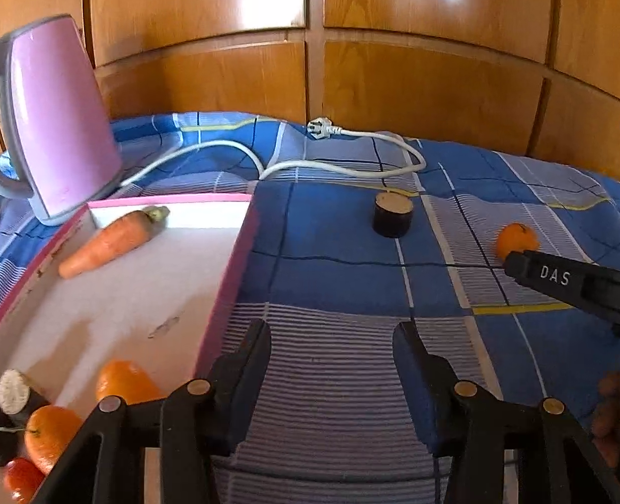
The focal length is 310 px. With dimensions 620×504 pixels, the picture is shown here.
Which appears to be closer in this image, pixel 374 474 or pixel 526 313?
pixel 374 474

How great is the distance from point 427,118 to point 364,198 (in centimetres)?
23.9

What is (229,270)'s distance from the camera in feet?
0.590

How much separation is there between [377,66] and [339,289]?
34.5 centimetres

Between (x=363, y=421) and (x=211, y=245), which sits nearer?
(x=363, y=421)

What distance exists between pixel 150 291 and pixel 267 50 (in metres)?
0.362

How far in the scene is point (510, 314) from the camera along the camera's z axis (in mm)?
186

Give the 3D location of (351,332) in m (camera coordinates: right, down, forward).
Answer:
(0.025, 0.049, 0.184)

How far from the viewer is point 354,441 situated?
5.09 inches

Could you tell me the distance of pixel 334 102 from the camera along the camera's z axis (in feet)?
1.379

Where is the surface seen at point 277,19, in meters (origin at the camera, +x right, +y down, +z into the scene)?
(-0.051, -0.321, 0.340)

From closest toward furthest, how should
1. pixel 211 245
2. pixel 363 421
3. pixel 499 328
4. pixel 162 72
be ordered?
1. pixel 363 421
2. pixel 499 328
3. pixel 211 245
4. pixel 162 72

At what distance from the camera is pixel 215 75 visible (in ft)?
1.291

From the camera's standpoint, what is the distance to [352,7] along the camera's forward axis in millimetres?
323

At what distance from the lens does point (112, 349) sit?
16.2cm

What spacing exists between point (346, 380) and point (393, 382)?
0.026 metres

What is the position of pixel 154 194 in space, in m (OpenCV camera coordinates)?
(-0.172, -0.062, 0.307)

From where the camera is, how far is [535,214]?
0.934 feet

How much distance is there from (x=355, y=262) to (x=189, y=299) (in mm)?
124

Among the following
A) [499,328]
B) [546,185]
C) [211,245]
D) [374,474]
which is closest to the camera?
[374,474]

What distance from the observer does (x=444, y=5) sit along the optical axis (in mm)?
302

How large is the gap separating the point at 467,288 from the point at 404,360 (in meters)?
0.144

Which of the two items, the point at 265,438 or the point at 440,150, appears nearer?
the point at 265,438
